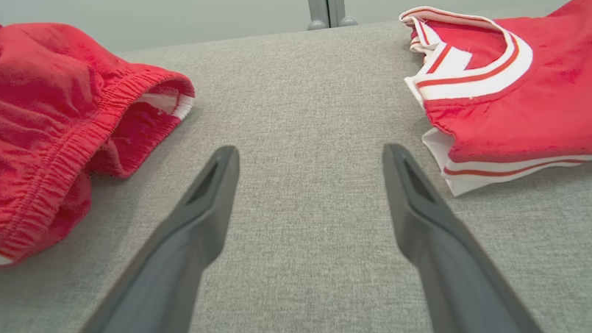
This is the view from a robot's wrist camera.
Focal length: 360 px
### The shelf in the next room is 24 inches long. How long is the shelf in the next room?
24 inches

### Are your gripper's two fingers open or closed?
Open

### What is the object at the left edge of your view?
It is a crumpled piece of red clothing with a gathered, elastic-looking band.

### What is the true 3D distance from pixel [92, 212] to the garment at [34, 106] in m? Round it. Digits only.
0.08

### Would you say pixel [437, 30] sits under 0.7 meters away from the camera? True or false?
True.

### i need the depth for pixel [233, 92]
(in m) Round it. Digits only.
0.32

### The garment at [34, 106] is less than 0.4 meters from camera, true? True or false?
True.

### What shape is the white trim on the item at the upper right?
A curved band

